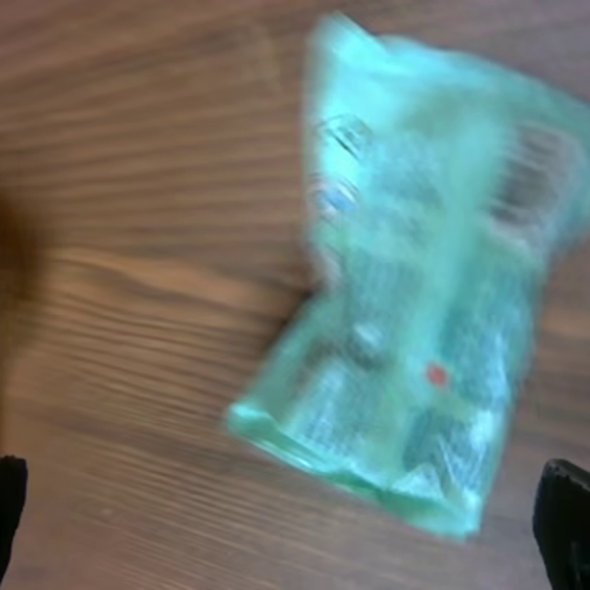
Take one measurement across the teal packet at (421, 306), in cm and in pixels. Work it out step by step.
True span ≈ 13.4 cm
Edge pixels: (364, 497), (495, 62)
Apparent span = √((495 - 364)² + (497 - 62)²) = 454 px
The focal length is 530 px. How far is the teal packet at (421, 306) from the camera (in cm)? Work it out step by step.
Distance from the camera = focal length × true span / apparent span = 530 × 13.4 / 454 = 15.6 cm
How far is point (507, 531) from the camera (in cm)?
17.3
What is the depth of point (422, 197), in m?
0.152
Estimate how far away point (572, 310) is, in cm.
15.4
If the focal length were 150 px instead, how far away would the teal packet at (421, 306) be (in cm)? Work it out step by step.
Distance from the camera = focal length × true span / apparent span = 150 × 13.4 / 454 = 4.4 cm
